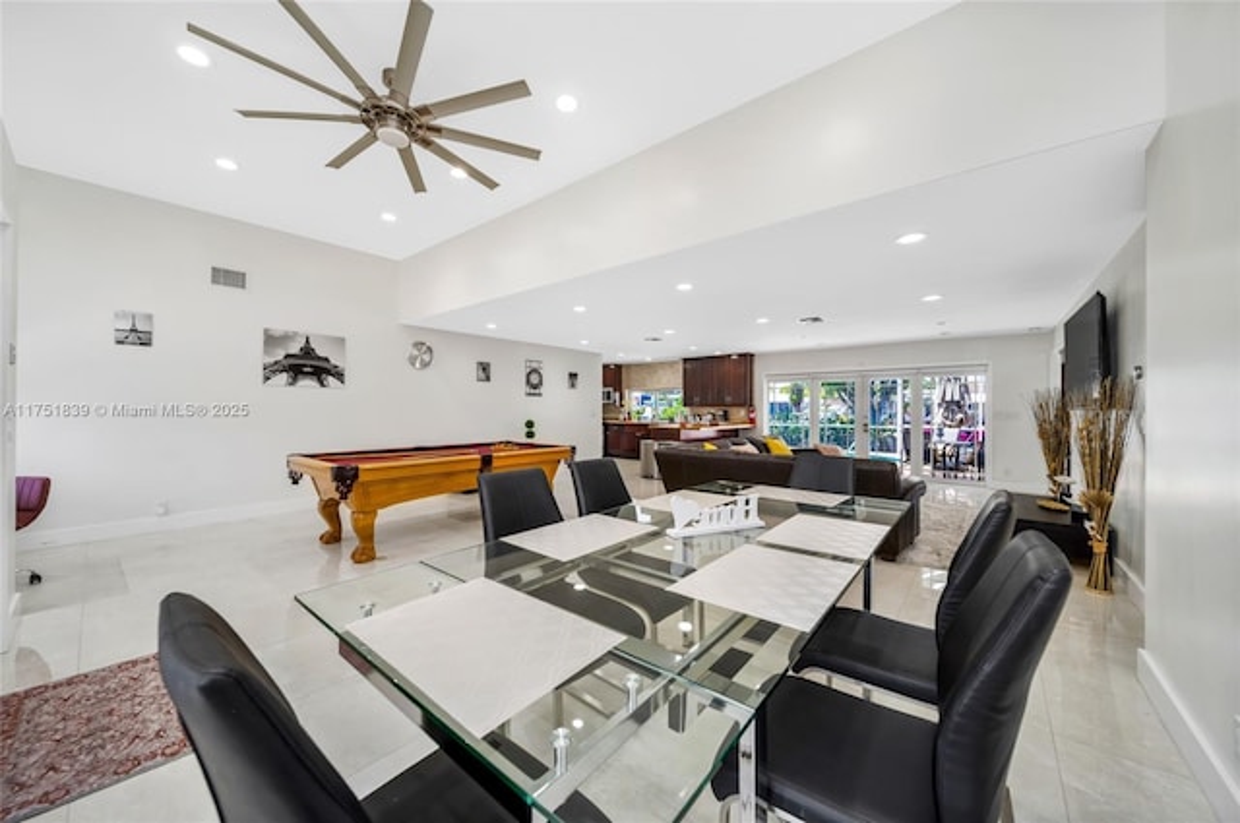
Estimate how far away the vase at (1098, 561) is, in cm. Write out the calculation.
Endpoints: (1096, 536), (1099, 592)
Actual size ≈ 37.9 cm
Size in pixels = √((1099 - 1096)² + (592 - 536)²) = 56 px
Focal length ≈ 460 px
Depth = focal length × actual size / size in pixels = 460 × 37.9 / 56 = 311.3 cm
